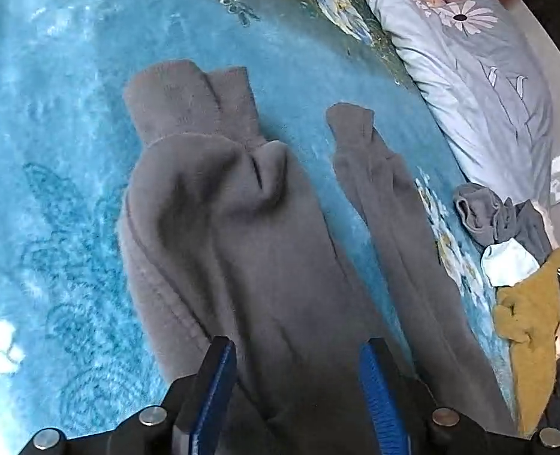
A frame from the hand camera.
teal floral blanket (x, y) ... (48, 199)
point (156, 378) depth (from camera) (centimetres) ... 15.2
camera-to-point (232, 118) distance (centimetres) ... 19.3
